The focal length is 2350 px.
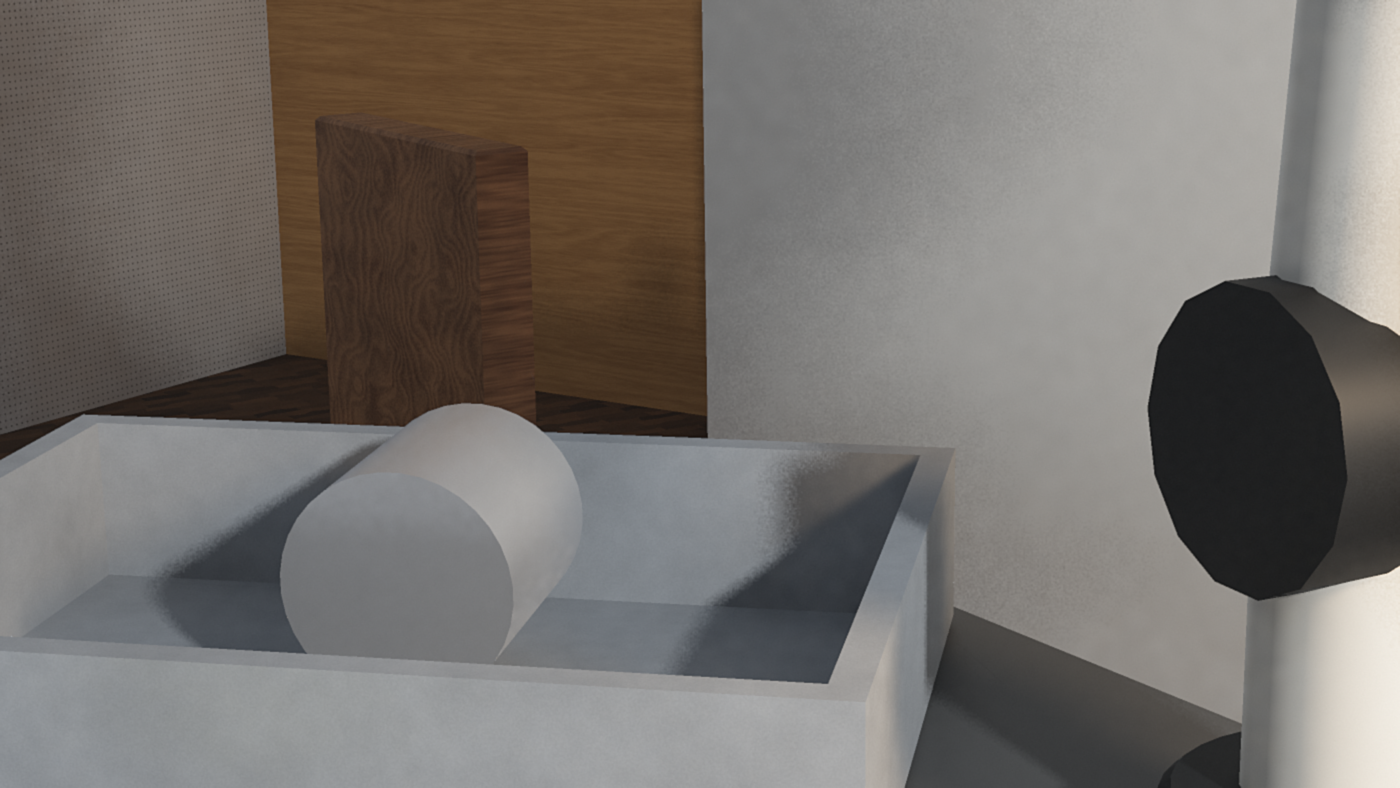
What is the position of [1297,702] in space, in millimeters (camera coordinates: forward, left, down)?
(717, -182, 94)

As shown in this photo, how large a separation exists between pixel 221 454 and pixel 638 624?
0.208m

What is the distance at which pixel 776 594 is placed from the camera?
3.344 ft

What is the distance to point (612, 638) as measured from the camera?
0.987 m

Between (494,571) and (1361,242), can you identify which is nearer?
(1361,242)

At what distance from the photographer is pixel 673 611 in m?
1.020

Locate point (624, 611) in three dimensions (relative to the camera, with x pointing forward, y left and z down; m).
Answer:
(1.021, 0.033, 0.094)

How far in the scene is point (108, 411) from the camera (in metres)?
4.914

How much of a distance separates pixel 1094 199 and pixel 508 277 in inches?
39.58

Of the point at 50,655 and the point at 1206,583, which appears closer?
the point at 50,655

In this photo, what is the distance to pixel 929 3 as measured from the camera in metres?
1.127

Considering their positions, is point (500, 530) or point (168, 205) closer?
point (500, 530)

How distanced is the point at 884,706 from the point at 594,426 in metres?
3.981

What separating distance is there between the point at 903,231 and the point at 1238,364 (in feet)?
1.578

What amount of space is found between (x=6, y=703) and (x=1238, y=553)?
0.401m

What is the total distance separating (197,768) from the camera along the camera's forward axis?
2.517 feet

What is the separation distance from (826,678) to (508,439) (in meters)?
0.159

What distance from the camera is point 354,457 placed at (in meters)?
1.043

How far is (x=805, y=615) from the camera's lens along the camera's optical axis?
101.2 centimetres

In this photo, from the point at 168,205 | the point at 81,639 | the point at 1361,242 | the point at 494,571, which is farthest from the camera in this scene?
the point at 168,205

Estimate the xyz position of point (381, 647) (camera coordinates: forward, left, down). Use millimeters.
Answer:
(874, 118, 94)

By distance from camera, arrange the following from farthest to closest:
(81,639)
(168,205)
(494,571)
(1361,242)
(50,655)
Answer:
(168,205), (81,639), (494,571), (50,655), (1361,242)

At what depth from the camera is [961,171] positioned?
3.692 feet
